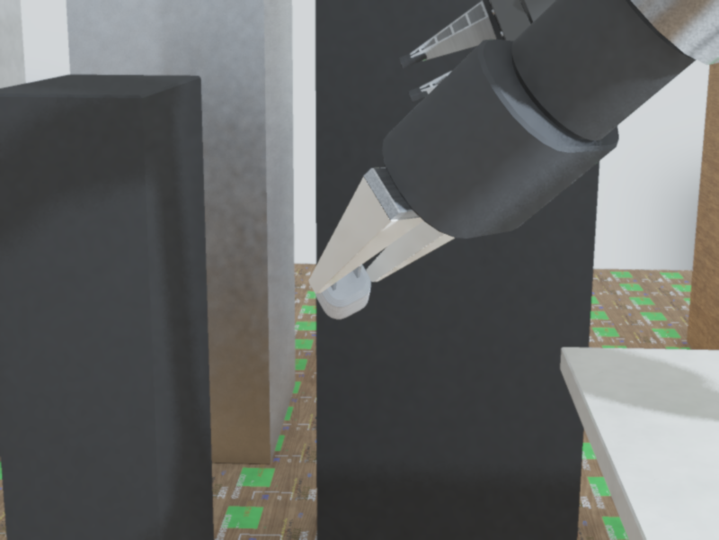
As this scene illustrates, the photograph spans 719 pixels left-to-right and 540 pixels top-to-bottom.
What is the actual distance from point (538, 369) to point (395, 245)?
1726mm

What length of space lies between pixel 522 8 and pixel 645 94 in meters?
0.58

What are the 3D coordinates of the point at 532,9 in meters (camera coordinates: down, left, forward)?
(-0.228, -0.151, 0.947)

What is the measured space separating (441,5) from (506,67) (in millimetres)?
1671

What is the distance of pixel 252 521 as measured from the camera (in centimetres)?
261.1

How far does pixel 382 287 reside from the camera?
2.16 meters

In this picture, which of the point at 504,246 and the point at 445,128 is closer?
the point at 445,128

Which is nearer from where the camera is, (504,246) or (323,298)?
(323,298)

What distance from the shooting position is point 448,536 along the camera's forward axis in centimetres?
228.6

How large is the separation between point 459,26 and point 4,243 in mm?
875

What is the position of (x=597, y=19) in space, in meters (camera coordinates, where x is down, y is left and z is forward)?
(-0.089, -0.085, 0.387)

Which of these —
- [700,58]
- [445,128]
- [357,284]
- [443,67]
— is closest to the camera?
[700,58]

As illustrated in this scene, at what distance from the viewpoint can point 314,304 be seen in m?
4.49

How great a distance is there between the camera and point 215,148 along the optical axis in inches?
107.46

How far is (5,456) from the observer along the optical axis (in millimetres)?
1682

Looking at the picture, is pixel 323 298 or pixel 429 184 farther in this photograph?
pixel 323 298

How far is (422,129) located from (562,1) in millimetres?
70

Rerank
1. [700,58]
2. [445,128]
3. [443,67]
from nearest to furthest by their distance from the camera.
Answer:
[700,58]
[445,128]
[443,67]

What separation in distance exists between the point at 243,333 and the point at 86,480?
117.5cm

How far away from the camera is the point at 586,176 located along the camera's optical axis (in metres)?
2.09

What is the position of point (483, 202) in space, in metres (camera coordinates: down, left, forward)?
(-0.026, -0.048, 0.420)

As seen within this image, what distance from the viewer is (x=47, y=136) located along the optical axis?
5.113 ft

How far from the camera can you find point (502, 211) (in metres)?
0.43
